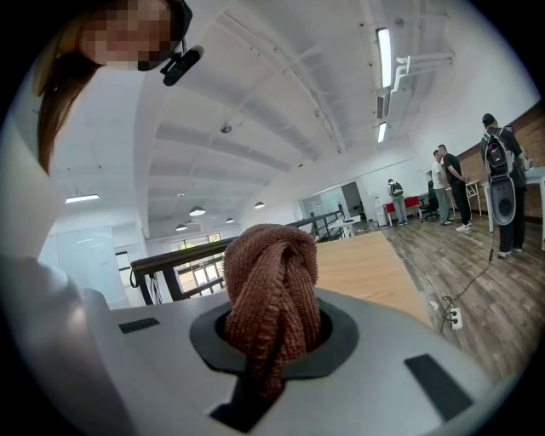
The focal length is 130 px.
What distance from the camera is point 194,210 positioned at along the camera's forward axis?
388.1cm

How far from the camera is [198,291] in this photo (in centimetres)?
60.1

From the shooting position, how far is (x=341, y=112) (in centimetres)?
273.4

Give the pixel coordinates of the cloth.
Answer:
(271, 281)

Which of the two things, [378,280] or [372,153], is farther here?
[372,153]

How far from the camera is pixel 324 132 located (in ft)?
11.983

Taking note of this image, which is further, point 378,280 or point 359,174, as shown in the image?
point 359,174

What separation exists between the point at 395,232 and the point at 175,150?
6.535 m

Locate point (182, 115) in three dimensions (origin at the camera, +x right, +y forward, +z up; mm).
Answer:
(-1967, 1868, 2175)

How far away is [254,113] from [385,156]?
4988mm

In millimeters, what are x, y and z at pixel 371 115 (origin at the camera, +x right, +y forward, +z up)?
(2917, 2762, 3227)

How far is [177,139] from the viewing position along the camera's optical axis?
7.909 ft

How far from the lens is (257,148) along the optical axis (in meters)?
3.920

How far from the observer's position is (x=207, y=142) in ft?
9.695

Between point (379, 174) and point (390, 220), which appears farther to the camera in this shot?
point (379, 174)

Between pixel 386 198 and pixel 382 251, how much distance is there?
5238mm

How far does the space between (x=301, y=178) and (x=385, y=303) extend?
601.9 cm

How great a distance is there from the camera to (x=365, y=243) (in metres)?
0.756
